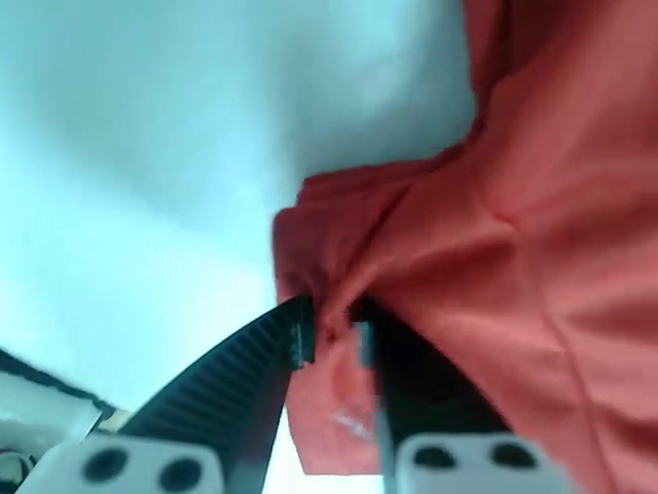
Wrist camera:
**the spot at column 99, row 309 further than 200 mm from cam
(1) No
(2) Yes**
1

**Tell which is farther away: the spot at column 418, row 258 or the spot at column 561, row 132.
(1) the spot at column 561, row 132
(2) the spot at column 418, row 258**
2

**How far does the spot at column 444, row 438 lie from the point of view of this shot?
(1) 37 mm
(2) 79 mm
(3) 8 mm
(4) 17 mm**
2

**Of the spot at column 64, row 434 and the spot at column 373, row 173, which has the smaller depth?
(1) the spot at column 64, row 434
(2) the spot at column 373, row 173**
2

